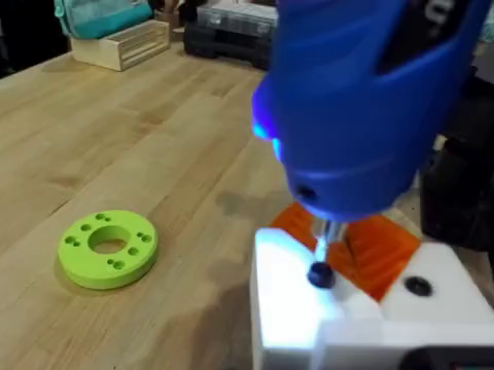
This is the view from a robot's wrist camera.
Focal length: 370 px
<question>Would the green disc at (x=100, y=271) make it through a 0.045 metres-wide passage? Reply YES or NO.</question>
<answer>NO</answer>
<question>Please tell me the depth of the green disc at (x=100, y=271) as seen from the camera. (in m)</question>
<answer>0.323</answer>
